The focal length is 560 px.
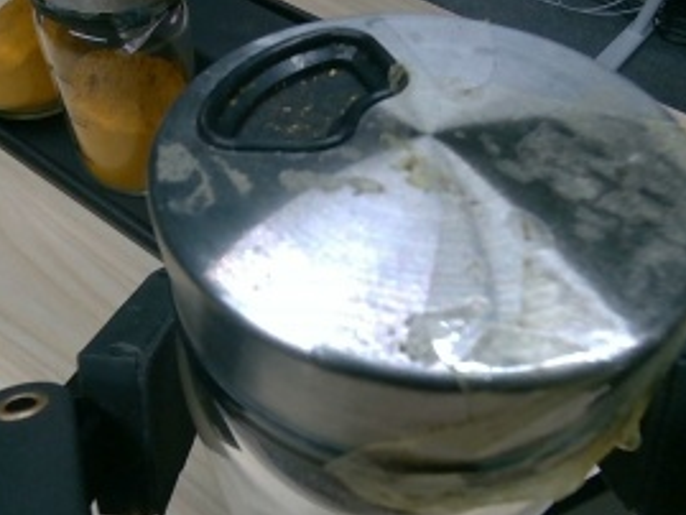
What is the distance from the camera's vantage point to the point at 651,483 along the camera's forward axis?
0.07 metres

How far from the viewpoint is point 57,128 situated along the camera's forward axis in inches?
10.94

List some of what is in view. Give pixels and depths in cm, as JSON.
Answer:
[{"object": "scuffed metal shaker lid", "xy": [439, 195], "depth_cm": 5.9}]

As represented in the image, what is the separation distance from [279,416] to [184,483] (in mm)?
162

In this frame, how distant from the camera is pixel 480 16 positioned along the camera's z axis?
1720 mm

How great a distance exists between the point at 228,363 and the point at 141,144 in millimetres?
208

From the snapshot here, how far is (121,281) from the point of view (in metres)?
0.24

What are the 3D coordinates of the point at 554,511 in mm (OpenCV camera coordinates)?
(68, 82, 179)

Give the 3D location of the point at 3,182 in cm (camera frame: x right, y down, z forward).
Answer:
(-16.8, -3.7, 26.9)

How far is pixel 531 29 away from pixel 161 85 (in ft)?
5.71

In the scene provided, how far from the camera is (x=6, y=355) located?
8.48 inches

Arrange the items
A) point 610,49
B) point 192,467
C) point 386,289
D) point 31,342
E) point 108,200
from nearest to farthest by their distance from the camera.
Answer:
1. point 386,289
2. point 192,467
3. point 31,342
4. point 108,200
5. point 610,49

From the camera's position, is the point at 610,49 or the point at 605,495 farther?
the point at 610,49

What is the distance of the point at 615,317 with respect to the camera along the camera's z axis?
52 mm

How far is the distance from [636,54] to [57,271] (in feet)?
6.05

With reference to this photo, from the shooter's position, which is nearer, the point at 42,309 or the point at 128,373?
the point at 128,373

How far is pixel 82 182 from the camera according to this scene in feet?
0.85

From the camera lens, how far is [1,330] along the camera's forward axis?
0.726 feet
